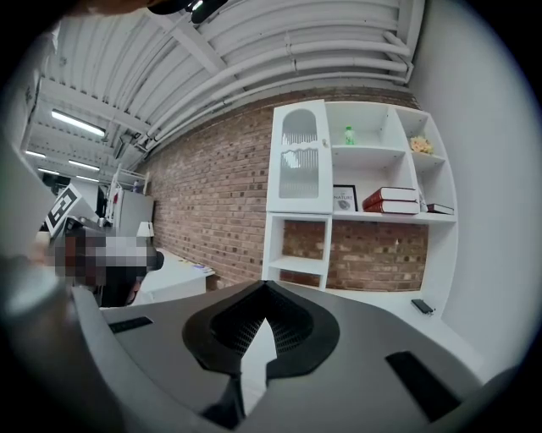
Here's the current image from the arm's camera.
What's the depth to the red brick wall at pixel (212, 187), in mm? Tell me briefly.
The red brick wall at pixel (212, 187) is at a depth of 1199 mm.
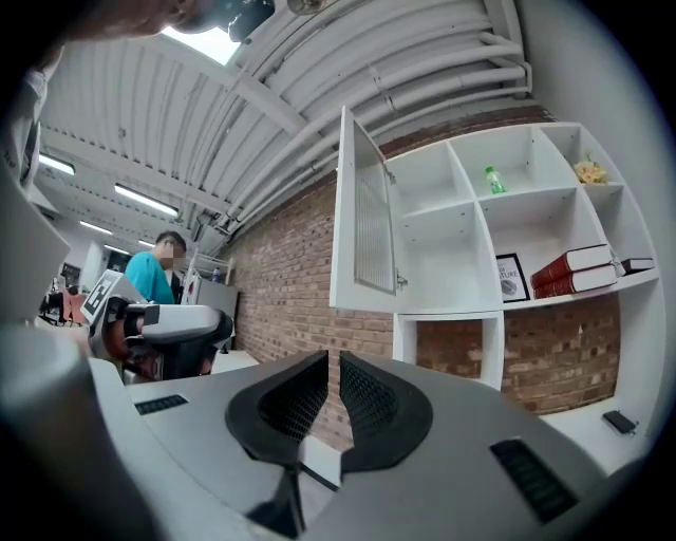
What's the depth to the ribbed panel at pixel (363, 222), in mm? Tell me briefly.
The ribbed panel at pixel (363, 222) is at a depth of 338 mm.
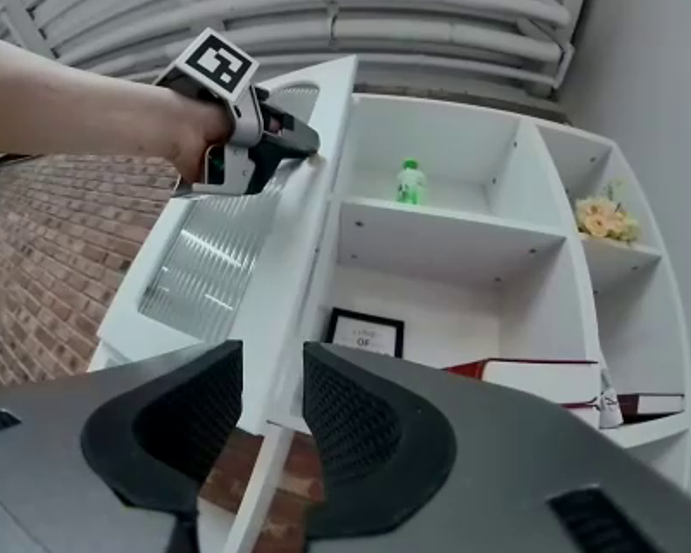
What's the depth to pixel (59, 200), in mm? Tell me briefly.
Pixel (59, 200) is at a depth of 739 mm.
